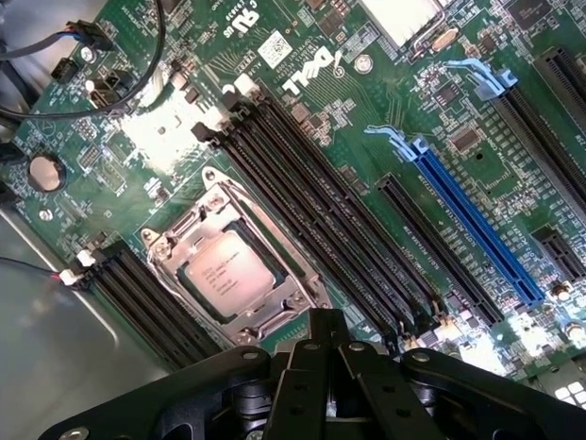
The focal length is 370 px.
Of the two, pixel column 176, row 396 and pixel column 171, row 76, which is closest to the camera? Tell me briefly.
Closer: pixel column 176, row 396

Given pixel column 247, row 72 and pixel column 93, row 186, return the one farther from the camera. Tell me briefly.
The farther one is pixel column 93, row 186.

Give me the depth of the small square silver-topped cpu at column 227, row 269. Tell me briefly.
About 202 mm.

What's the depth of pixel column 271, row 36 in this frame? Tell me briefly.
The depth is 172 mm.

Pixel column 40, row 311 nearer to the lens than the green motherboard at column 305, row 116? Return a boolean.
false

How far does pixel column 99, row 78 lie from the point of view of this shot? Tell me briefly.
Around 193 mm.

